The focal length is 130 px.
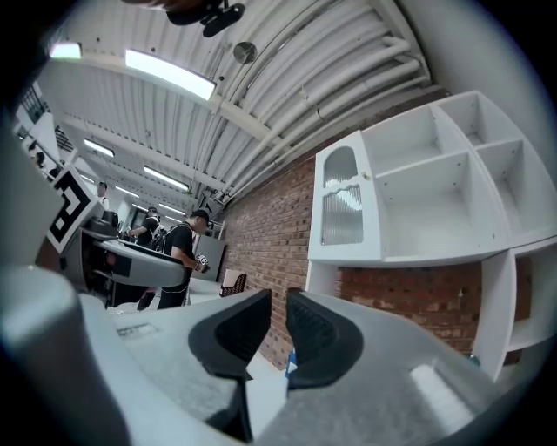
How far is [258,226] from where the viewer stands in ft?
5.70

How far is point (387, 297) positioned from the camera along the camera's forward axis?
0.47 metres

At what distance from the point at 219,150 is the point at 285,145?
1411mm

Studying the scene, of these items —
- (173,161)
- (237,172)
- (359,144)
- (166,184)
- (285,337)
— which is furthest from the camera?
(166,184)

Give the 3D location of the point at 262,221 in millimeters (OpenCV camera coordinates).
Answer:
(-235, 7, 1698)

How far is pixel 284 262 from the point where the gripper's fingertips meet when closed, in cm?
107.4

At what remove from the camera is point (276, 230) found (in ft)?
4.57

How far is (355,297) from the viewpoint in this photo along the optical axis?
59.6 cm

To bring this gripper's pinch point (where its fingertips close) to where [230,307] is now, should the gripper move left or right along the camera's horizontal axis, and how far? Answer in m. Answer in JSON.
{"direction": "left", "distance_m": 0.022}

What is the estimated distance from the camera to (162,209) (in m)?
4.14

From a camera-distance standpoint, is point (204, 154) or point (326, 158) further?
point (204, 154)

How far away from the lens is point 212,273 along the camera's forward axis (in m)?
2.21

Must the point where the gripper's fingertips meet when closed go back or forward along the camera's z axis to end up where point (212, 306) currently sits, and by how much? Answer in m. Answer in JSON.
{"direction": "back", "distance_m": 0.043}

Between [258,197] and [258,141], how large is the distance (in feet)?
2.88

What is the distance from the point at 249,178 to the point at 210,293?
1.78 metres

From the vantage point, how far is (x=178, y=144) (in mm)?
1957

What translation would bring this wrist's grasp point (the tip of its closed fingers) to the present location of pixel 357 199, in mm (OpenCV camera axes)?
(311, -141, 365)

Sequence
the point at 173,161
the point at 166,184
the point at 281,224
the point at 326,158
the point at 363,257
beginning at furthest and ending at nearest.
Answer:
the point at 166,184, the point at 173,161, the point at 281,224, the point at 326,158, the point at 363,257

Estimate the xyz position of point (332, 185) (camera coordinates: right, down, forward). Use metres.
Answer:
(0.253, -0.174, 0.594)

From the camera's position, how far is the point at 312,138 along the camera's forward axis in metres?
1.26

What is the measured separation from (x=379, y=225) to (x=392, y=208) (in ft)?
0.96

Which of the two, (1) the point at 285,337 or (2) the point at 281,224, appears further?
(2) the point at 281,224

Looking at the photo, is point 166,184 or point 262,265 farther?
point 166,184

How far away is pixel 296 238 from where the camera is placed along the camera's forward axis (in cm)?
112.7

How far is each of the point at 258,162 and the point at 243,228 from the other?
1078 mm

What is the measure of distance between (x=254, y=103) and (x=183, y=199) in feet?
13.63

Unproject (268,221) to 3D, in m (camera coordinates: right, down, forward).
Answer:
(-0.144, 0.006, 1.580)
